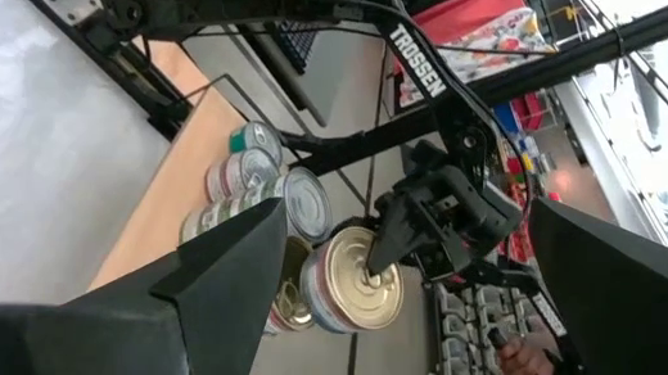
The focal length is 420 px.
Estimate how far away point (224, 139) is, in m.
0.62
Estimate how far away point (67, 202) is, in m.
0.55
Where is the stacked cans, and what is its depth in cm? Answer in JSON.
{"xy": [242, 175], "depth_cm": 53.4}
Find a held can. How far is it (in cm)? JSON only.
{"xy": [361, 279], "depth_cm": 37.3}
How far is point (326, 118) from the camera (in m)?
1.14
